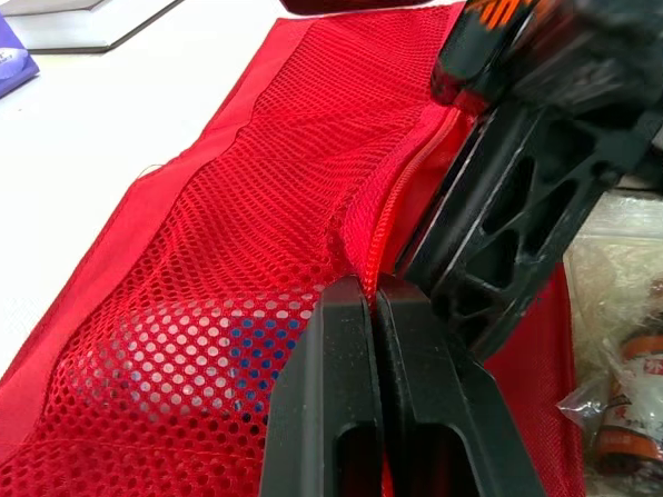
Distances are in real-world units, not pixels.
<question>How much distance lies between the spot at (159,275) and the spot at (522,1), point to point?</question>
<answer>119 mm</answer>
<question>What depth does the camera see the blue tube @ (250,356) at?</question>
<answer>107 mm</answer>
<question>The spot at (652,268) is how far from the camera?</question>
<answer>132 mm</answer>
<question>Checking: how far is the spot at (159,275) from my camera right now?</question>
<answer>135 mm</answer>
